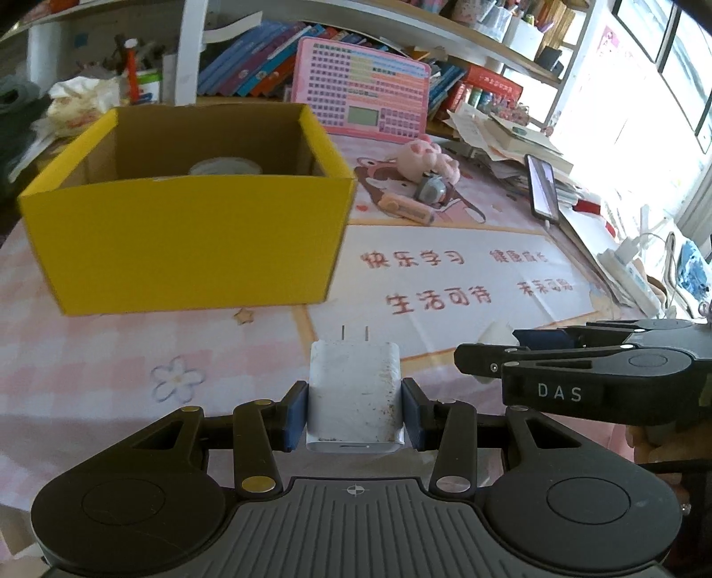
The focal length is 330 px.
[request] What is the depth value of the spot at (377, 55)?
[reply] roughly 0.578 m
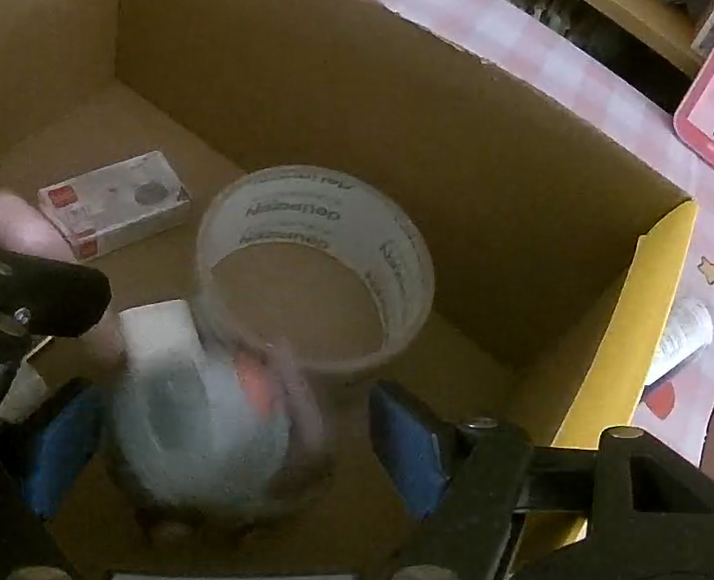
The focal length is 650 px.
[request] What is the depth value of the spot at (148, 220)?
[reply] roughly 0.248 m
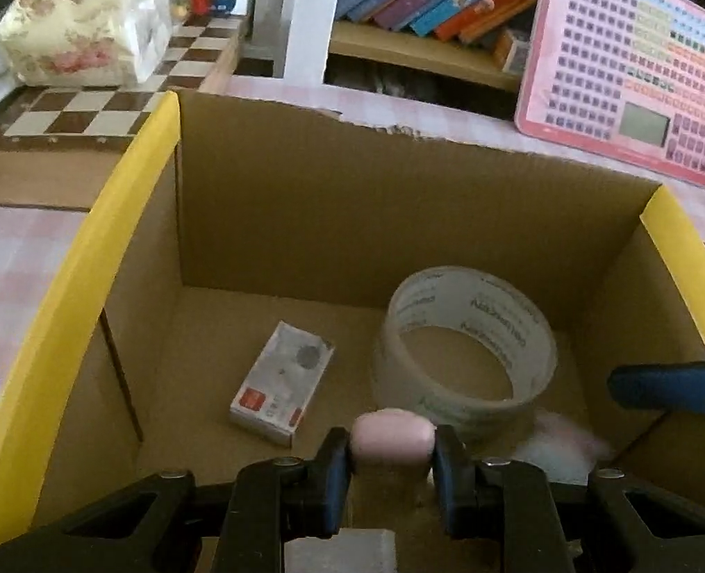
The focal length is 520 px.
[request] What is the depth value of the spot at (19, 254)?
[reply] roughly 0.277 m
